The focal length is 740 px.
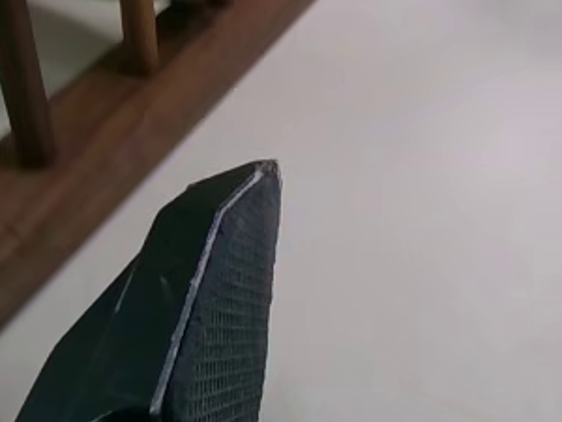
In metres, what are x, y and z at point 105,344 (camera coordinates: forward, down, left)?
(0.069, 0.011, 0.015)

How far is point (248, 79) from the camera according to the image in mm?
228

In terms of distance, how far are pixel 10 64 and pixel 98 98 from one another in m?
0.039

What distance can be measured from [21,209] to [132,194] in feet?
0.116

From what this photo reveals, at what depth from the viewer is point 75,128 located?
0.178 m

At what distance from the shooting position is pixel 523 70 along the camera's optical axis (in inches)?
9.42

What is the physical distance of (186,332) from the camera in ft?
0.224

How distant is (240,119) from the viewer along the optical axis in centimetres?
21.6

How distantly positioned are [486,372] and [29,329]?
0.324 feet

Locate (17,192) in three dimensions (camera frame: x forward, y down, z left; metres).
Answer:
(0.165, -0.005, 0.055)

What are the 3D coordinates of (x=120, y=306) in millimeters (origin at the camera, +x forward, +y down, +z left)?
(72, 9, 14)

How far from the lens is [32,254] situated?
16.4cm

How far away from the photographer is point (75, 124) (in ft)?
0.586

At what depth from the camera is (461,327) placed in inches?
6.75

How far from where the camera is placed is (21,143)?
164mm
